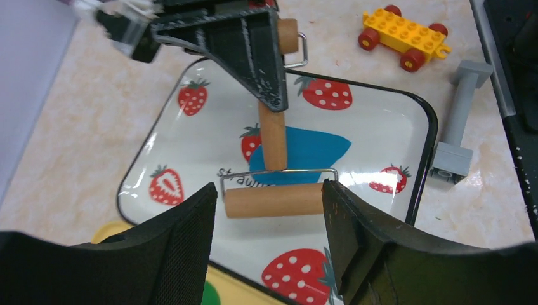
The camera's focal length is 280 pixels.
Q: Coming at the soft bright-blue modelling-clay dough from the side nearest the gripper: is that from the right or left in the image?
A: Left.
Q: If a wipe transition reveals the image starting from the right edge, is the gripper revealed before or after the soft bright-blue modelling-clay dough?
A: After.
